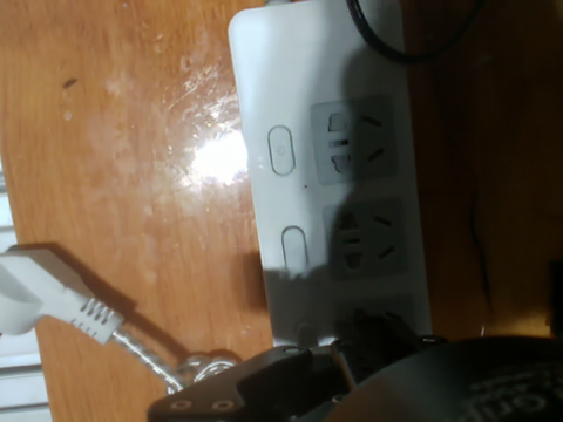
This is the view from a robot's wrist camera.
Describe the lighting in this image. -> A bright glare reflects off the surface left of centre, while a dark shadow covers much of the right side.
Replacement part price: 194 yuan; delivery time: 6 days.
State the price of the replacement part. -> 194 yuan
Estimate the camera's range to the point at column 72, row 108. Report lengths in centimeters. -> About 24.4 centimeters.
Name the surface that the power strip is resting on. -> A brown wooden surface
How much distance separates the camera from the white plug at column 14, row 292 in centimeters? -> About 22.4 centimeters.
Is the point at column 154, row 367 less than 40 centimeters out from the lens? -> Yes.
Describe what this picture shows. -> A white power strip with sockets and buttons lies on a brown wooden surface, with a white plug and cable to the left and a black gripper at the bottom edge.
